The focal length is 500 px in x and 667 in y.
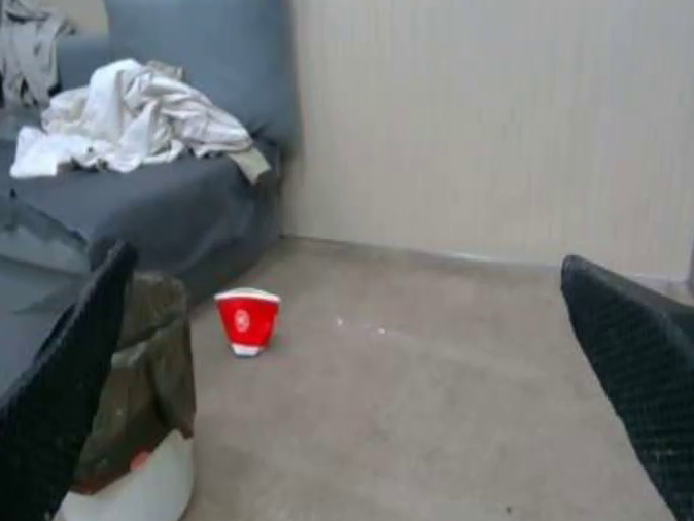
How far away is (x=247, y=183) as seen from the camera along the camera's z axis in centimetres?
141.9

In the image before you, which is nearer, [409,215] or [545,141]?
[545,141]

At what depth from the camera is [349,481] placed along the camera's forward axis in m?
0.800

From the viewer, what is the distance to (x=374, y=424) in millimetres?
911

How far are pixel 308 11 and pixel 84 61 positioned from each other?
0.821 meters

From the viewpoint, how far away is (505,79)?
1371 mm

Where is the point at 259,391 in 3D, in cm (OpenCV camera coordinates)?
(-17.8, 20.1, 100.9)

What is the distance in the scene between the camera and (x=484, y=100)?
140.1 centimetres

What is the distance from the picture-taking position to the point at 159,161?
135.5cm

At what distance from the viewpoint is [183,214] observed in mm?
1209

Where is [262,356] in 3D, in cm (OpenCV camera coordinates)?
(-19.2, 16.3, 111.5)

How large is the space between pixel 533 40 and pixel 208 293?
0.984m

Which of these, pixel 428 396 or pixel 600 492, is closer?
pixel 600 492

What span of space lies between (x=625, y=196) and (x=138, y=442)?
122.7 cm

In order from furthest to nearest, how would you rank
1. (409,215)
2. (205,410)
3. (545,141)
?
1. (409,215)
2. (545,141)
3. (205,410)

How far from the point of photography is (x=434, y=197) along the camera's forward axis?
1516 millimetres

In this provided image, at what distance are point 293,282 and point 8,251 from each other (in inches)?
28.13

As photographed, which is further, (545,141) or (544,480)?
(545,141)

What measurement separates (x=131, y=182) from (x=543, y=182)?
1.067 metres

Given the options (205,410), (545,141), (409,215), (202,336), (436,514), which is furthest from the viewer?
(409,215)

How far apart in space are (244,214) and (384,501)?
32.61 inches

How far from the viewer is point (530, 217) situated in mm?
1427

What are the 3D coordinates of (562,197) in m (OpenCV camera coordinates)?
(0.568, -0.124, 1.384)
